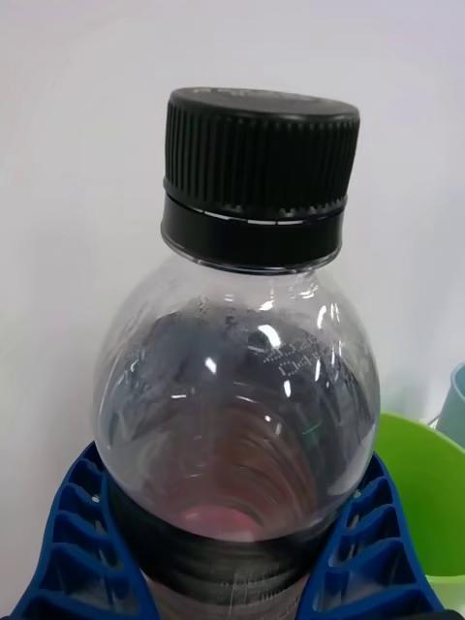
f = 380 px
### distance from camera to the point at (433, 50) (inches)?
12 in.

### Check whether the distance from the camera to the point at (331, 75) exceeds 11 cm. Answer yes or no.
Yes.

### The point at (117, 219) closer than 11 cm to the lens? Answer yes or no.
No.

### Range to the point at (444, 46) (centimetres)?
30 cm.

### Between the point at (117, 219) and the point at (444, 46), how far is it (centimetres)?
30 cm.

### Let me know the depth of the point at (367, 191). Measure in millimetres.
303 mm.

